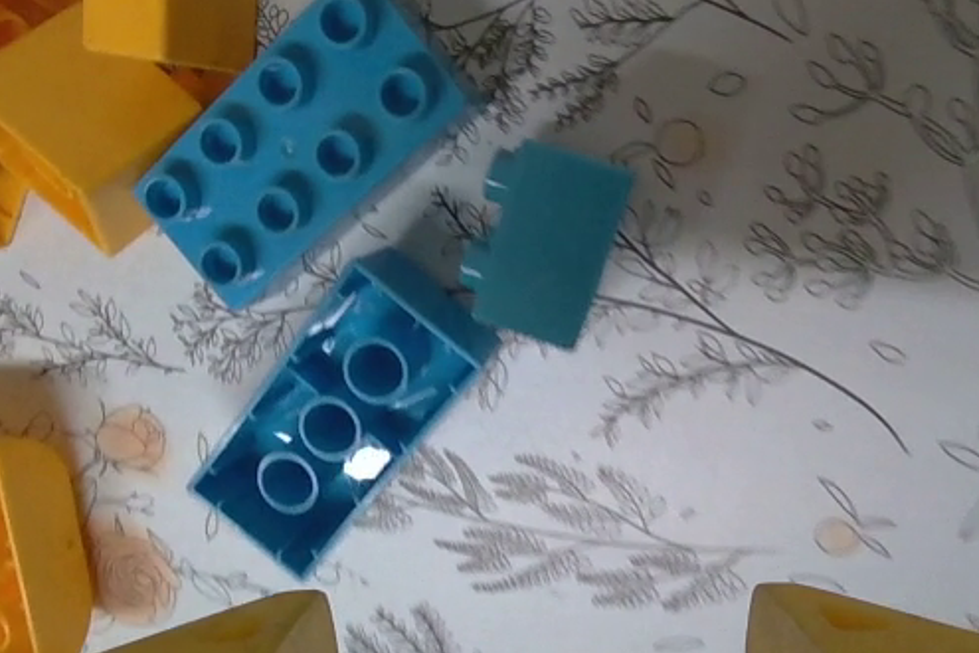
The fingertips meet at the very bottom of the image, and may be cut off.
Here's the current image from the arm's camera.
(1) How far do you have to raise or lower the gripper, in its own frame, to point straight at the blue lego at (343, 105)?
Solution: Up by 49 millimetres.
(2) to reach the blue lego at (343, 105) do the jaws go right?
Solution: No.
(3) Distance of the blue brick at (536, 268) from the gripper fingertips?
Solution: 57 millimetres.
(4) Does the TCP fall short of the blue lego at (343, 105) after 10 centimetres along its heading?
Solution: No.
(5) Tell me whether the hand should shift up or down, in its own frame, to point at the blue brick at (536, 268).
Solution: Up.
